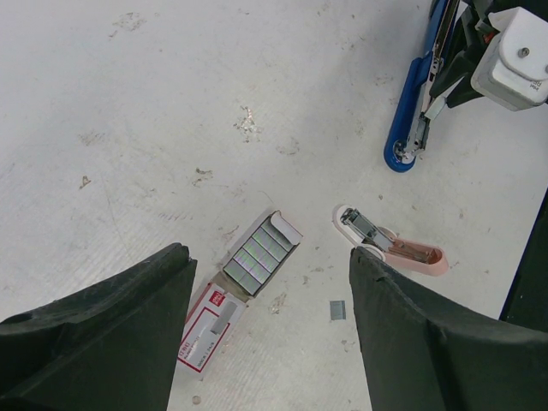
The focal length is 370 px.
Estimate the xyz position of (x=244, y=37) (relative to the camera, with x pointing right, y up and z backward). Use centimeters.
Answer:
(-3.0, 17.4, -38.4)

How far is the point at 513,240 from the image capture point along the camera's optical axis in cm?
43.8

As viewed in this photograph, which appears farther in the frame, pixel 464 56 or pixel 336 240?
pixel 336 240

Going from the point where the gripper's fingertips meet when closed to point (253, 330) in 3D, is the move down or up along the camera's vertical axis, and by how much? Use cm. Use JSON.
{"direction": "down", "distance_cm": 9.0}

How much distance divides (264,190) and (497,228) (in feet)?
0.959

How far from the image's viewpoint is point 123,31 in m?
0.345

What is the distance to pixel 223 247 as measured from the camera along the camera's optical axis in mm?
329

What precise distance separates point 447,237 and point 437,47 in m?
0.224

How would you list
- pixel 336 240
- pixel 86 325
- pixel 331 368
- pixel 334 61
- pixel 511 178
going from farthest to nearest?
pixel 511 178 > pixel 334 61 > pixel 336 240 > pixel 331 368 > pixel 86 325

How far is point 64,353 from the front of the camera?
0.064m

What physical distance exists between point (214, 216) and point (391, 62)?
28.6cm

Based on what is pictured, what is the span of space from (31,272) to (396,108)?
1.286ft

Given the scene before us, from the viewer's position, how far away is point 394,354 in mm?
86

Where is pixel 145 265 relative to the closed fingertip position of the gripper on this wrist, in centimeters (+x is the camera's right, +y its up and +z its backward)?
(-3.7, 0.0, 3.5)

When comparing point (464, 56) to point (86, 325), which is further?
point (464, 56)

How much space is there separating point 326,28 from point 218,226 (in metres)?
0.261

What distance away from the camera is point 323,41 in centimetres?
41.5

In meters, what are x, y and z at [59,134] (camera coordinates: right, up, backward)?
(-0.177, 0.058, -0.308)

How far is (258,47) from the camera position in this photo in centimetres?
38.7

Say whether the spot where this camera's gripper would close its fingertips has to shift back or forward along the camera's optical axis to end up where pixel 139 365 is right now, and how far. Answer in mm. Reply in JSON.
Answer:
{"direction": "back", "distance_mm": 53}

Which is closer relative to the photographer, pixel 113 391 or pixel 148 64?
pixel 113 391

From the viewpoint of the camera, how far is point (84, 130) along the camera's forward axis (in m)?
0.315

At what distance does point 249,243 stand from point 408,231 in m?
0.177

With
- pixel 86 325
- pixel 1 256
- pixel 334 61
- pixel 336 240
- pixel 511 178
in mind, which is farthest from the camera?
pixel 511 178

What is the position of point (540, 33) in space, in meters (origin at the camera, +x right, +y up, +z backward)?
(0.161, 0.103, -0.219)

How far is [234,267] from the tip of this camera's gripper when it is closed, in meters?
0.179

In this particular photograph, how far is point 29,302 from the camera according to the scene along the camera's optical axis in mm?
275
